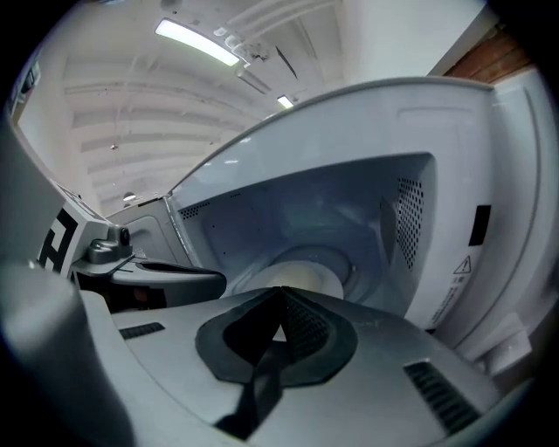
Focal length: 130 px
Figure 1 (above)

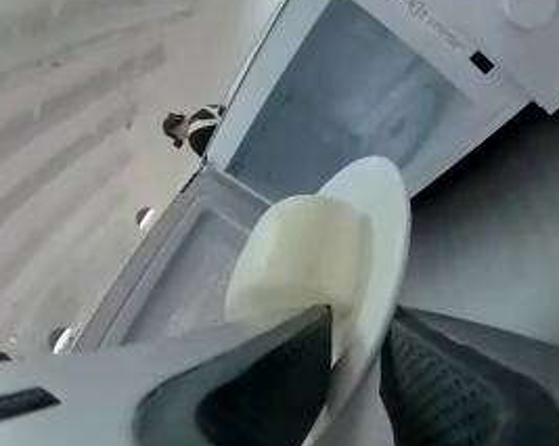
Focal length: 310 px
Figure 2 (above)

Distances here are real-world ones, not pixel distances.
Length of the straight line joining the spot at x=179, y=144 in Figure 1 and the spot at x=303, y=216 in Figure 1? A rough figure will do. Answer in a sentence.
The estimated distance from the spot at x=303, y=216 in Figure 1 to the spot at x=179, y=144 in Figure 1 is 508 cm.
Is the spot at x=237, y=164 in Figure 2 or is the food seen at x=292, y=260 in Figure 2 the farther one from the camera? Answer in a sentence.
Depth comparison of the spot at x=237, y=164 in Figure 2 and the food seen at x=292, y=260 in Figure 2: the farther is the spot at x=237, y=164 in Figure 2.
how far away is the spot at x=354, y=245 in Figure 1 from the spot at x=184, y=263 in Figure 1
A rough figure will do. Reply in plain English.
Straight-line distance, the spot at x=184, y=263 in Figure 1 to the spot at x=354, y=245 in Figure 1: 34 cm.
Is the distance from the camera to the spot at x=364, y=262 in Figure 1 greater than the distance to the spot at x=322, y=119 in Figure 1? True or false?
True.
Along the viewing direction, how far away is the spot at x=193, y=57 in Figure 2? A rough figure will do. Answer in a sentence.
The camera sees the spot at x=193, y=57 in Figure 2 at a depth of 486 cm.
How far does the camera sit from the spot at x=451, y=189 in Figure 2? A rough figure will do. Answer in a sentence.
From the look of it, the spot at x=451, y=189 in Figure 2 is 32 cm from the camera.
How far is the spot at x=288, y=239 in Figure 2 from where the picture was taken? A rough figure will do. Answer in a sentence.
The distance between the lens and the spot at x=288, y=239 in Figure 2 is 12 cm.
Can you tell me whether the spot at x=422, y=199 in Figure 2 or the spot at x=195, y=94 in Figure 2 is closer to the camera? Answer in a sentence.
Weighing the spot at x=422, y=199 in Figure 2 against the spot at x=195, y=94 in Figure 2 for camera distance, the nearer is the spot at x=422, y=199 in Figure 2.
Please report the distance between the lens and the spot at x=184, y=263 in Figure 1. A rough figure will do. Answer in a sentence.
Along the camera's viewing axis, the spot at x=184, y=263 in Figure 1 is 20 cm out.
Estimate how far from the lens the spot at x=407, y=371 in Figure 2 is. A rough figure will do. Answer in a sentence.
The spot at x=407, y=371 in Figure 2 lies at roughly 9 cm from the camera.
